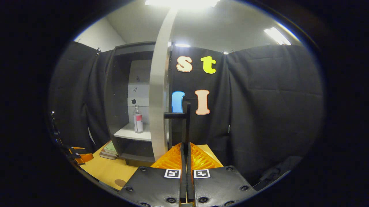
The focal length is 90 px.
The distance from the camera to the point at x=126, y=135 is 19.0 inches.
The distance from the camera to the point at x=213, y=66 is 39.5 inches.
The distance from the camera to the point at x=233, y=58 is 35.7 inches.
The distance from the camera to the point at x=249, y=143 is 25.7 inches.
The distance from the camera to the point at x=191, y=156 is 3.5 inches.
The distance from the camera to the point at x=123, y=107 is 22.1 inches.
